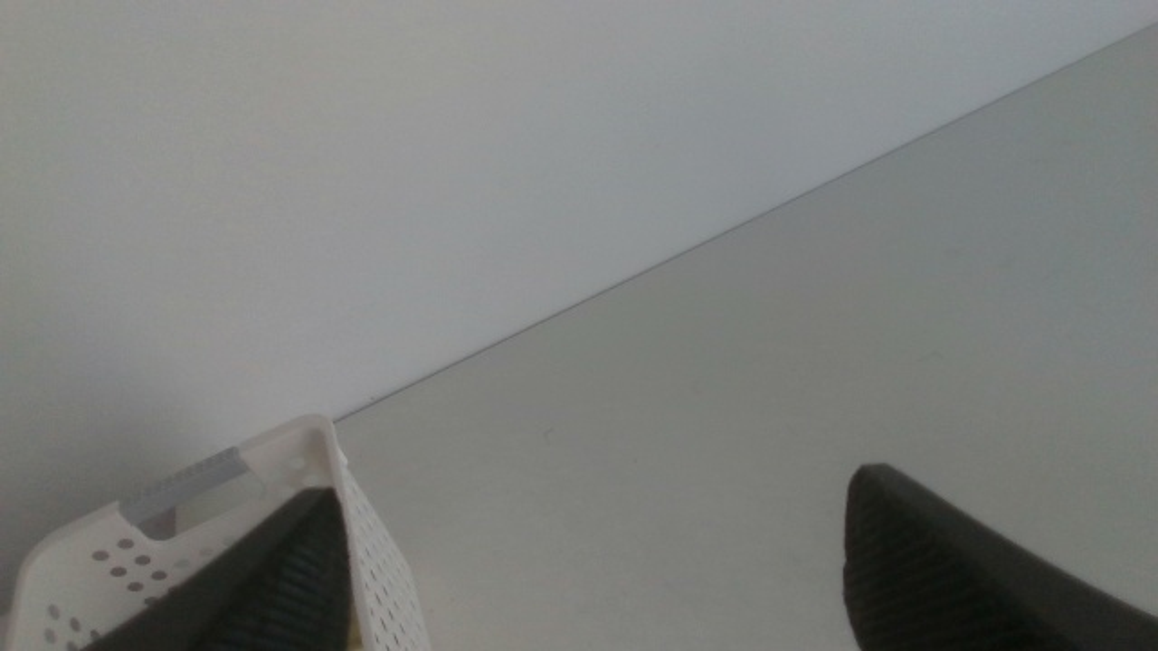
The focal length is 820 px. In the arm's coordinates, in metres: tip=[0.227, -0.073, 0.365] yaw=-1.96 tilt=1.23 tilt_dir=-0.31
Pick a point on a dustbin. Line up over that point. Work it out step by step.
Dustbin: at (292, 460)
Going straight down, the gripper lands: below the image
Gap right in the image ≈ -0.235 m
Gap up in the image ≈ 0.247 m
Image right, in the arm's axes = (cos(yaw), sin(yaw)) = (cos(-1.96), sin(-1.96)) = (-0.379, -0.925)
Image up, in the arm's axes = (-sin(yaw), cos(yaw)) = (0.925, -0.379)
Move = gap right × image right + gap up × image up = -0.235 × (-0.379, -0.925) + 0.247 × (0.925, -0.379) = (0.318, 0.124) m
Goal = tip + move = (0.227, -0.073) + (0.318, 0.124) = (0.545, 0.051) m
Distance to move = √(0.318² + 0.124²) = 0.341 m
Lined up before the move (within 0.02 m)? 0.341 ≥ 0.02, so no
